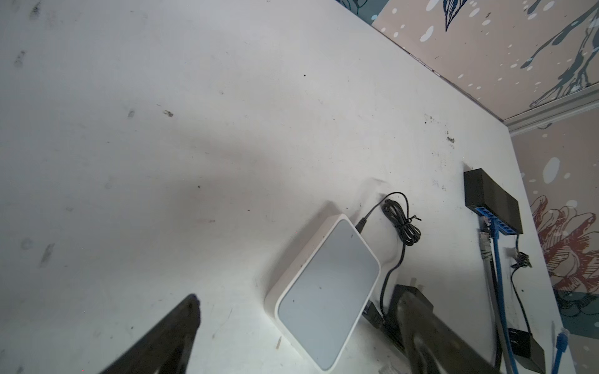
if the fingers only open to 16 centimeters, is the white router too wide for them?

no

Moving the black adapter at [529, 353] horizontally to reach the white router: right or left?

left

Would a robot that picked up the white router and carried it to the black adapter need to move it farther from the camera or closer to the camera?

farther

